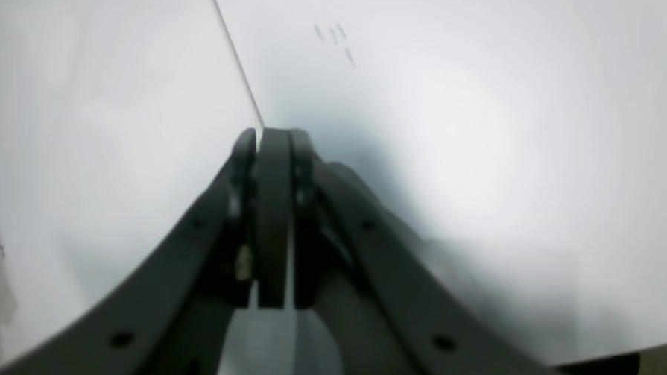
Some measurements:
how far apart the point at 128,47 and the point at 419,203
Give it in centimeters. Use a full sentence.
A string stretched from the point at 128,47 to the point at 419,203 would measure 12.6 cm.
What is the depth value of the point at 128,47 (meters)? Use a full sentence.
Looking through the camera, the point at 128,47 is about 0.154 m away.
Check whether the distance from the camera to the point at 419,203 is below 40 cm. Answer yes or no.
yes
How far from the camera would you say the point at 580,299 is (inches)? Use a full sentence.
The estimated depth of the point at 580,299 from the camera is 5.5 in.
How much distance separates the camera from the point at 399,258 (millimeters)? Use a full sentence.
The point at 399,258 appears at a camera distance of 77 mm.
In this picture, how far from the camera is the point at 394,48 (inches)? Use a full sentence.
Along the camera's viewing axis, the point at 394,48 is 5.5 in out.
